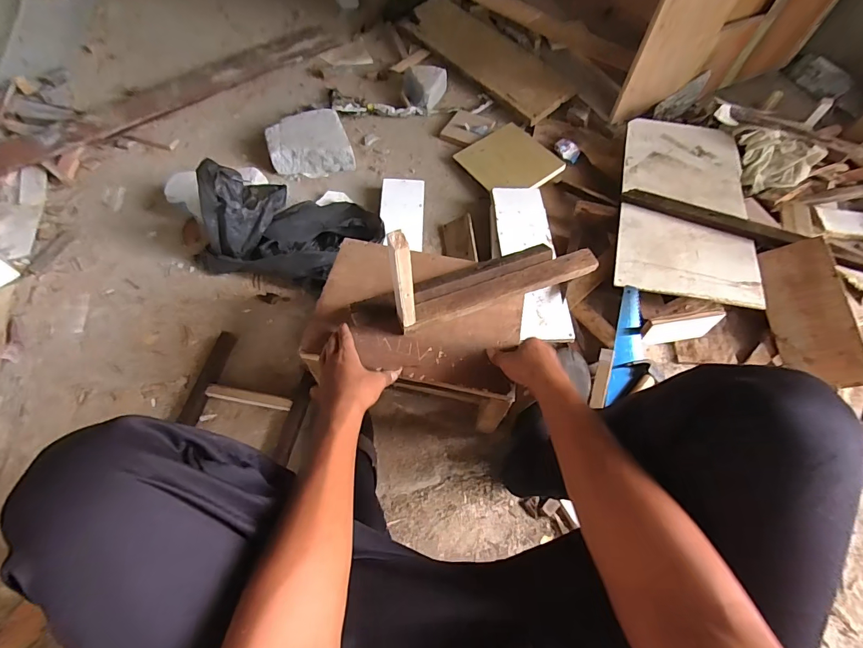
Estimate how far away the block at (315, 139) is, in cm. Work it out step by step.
Opposite edges: (269, 156), (348, 137)
Physical size ≈ 21.4 cm
Size in pixels = √((348 − 269)² + (156 − 137)²) = 81 px
Focal length ≈ 410 px
Distance from the camera = focal length × physical size ÷ size in pixels = 410 × 21.4 ÷ 81 = 108.3 cm
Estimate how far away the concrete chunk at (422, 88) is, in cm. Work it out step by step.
Opposite edges: (425, 65), (426, 111)
Physical size ≈ 13.5 cm
Size in pixels = √((426 − 425)² + (111 − 65)²) = 46 px
Distance from the camera = focal length × physical size ÷ size in pixels = 410 × 13.5 ÷ 46 = 120.3 cm
